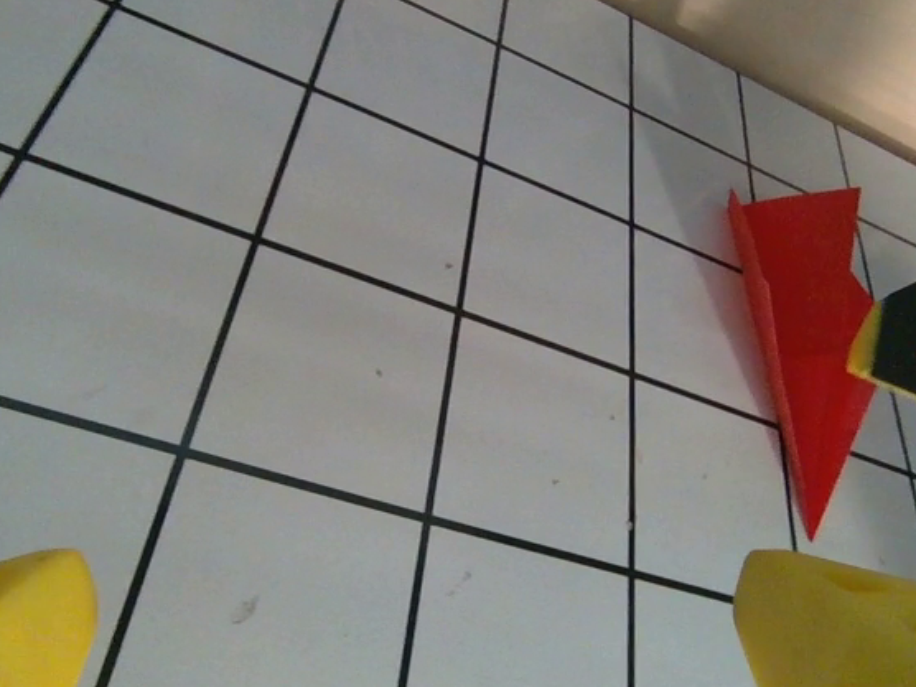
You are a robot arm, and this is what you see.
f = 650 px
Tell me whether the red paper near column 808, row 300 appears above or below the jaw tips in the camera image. In the camera image, the red paper near column 808, row 300 is above the jaw tips.
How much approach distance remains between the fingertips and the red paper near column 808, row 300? The red paper near column 808, row 300 is 0.289 m ahead.
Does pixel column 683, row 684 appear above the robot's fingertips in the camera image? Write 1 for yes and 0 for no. 0.
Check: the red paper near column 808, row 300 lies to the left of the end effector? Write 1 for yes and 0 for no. 0
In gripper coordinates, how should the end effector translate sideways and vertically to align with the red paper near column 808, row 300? You'd move 0.238 m to the right and 0.075 m down.
